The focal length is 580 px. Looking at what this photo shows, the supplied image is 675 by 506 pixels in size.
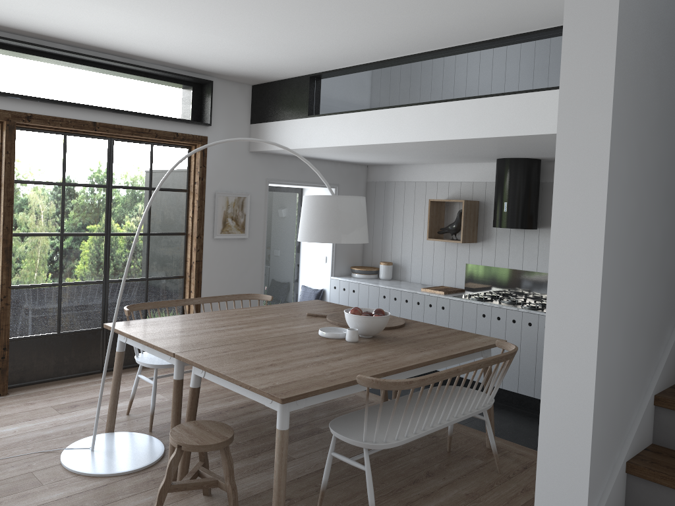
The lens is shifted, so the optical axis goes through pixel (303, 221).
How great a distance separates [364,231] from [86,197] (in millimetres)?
2782

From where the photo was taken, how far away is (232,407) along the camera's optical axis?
15.0 ft

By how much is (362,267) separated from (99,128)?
3627mm

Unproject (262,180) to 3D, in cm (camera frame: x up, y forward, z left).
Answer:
(45, 629, 45)

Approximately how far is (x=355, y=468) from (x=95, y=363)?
9.10 ft

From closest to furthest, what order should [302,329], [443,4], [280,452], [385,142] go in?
[280,452] < [443,4] < [302,329] < [385,142]

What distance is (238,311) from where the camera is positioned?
181 inches

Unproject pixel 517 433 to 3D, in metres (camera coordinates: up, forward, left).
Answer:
(-1.70, 4.66, -1.72)

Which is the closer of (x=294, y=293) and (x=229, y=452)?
(x=229, y=452)

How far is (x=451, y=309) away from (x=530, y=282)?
833 millimetres

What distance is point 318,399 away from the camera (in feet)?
9.40

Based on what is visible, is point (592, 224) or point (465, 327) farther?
point (465, 327)

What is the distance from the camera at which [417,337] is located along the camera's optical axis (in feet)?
13.0

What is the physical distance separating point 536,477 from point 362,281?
4.81m

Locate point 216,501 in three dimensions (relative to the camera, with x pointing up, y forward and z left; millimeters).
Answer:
(-1510, 3141, 466)

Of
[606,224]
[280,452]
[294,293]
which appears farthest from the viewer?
[294,293]

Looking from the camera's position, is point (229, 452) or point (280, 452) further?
point (229, 452)

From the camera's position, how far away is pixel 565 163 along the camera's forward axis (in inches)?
77.6

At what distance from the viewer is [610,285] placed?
1.94 meters

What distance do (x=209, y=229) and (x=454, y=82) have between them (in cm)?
278

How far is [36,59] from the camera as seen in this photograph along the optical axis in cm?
477

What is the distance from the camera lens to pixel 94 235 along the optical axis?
520 cm

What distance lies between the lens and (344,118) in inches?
203
